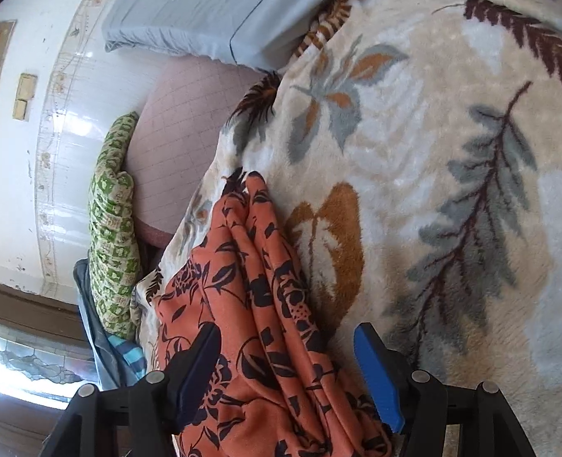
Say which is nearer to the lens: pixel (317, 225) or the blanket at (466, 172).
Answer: blanket at (466, 172)
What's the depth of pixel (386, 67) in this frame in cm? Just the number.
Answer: 18.1
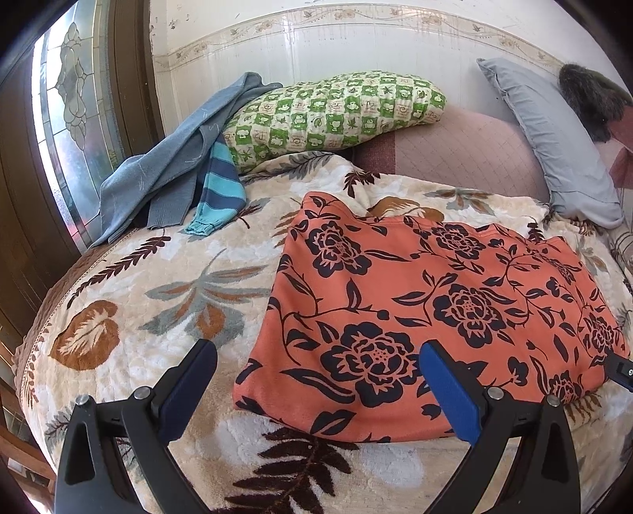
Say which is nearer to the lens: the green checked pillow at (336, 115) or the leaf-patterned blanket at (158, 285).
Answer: leaf-patterned blanket
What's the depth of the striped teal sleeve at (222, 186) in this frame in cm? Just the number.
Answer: 42.9
